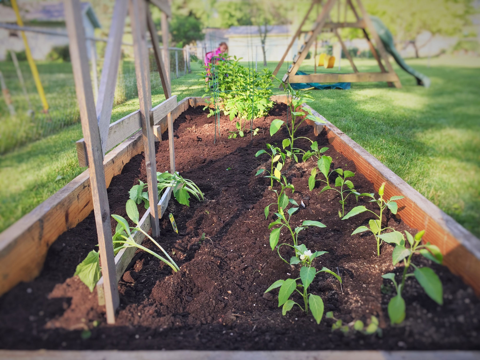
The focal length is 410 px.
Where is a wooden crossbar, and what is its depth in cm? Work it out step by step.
Location: (129, 127)
Opposite edges: (77, 155), (176, 100)
Size in pixels = sqrt((176 - 77)**2 + (155 - 100)**2) = 113 px
True size ~ 52.0 cm
Distance from the camera = focal length * true size / size in pixels = 410 * 52.0 / 113 = 188.7 cm
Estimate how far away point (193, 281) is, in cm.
198.3
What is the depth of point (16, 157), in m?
1.409
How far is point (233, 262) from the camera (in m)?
2.122
